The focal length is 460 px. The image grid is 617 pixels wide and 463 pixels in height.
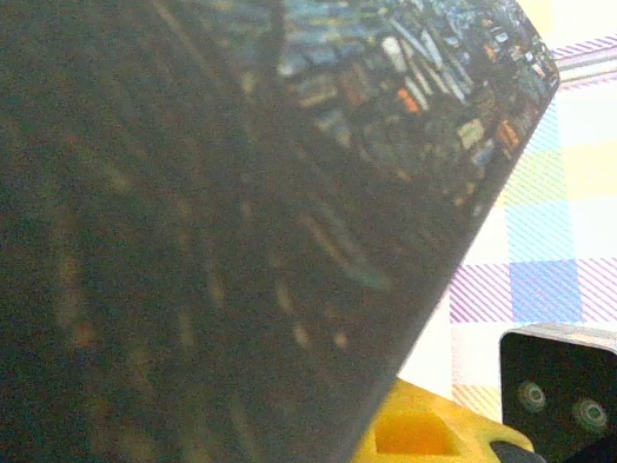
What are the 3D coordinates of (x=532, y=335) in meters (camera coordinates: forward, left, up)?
(0.152, -0.073, -0.034)

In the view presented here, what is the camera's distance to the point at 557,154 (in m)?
0.704

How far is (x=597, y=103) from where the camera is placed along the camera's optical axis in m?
0.697

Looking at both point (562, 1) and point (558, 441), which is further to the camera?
point (562, 1)

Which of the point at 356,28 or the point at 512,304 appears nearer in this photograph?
the point at 356,28

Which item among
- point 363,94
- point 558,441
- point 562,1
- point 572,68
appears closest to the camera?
point 363,94

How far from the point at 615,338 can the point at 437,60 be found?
11.6 cm

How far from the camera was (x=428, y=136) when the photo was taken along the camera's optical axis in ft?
0.215

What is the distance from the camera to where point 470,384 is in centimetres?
66.1

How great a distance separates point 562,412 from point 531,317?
0.562 meters

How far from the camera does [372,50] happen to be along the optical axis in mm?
64

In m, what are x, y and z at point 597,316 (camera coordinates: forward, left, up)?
(0.615, -0.381, -0.112)

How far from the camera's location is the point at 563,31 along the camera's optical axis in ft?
2.151

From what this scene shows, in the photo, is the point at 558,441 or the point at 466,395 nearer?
the point at 558,441

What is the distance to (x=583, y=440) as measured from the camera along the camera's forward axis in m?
0.140

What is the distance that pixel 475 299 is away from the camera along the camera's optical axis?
2.280ft

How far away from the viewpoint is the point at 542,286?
2.157 feet

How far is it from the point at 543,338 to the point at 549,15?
25.16 inches

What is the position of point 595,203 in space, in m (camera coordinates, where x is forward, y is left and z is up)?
(0.658, -0.406, 0.040)

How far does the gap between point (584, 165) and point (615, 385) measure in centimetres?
64.9

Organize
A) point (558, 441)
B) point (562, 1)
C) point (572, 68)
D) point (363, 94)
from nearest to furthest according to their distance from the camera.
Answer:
point (363, 94)
point (558, 441)
point (562, 1)
point (572, 68)

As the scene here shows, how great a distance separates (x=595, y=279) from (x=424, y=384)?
312mm

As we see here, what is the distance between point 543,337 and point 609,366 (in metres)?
0.019
